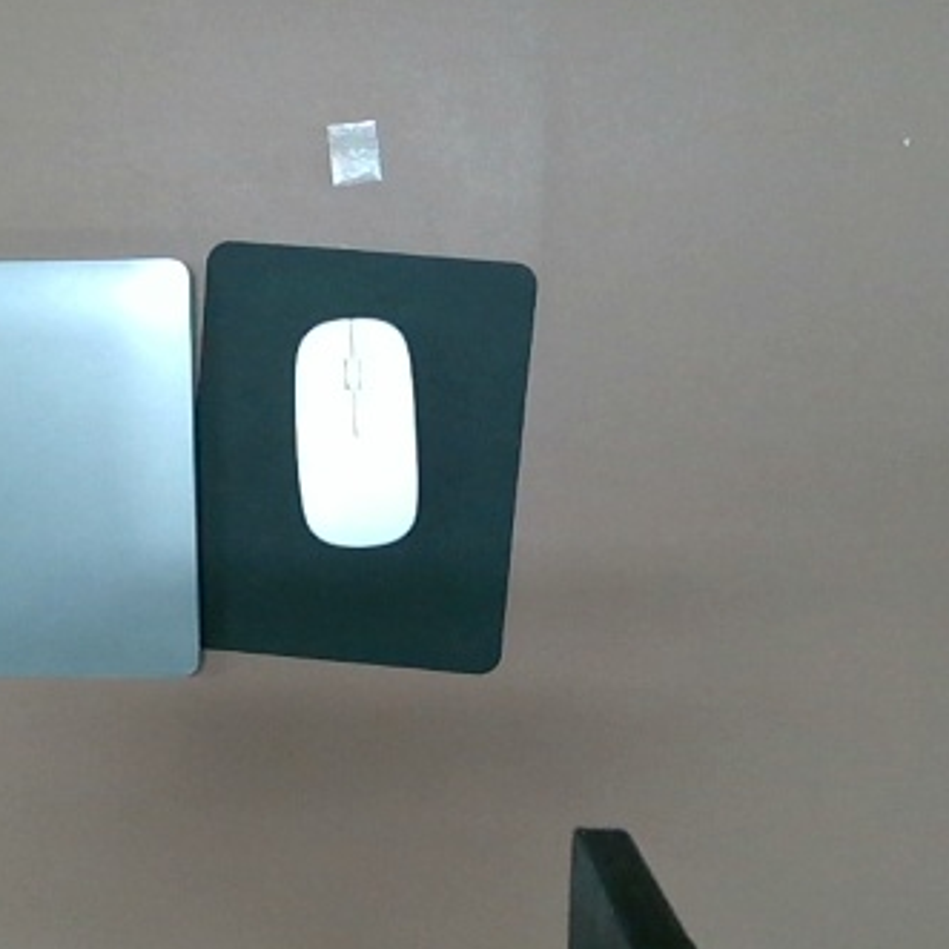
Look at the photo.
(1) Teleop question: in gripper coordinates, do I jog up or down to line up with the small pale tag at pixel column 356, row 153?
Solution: up
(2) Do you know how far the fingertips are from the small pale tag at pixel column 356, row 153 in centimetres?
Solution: 42.8 centimetres
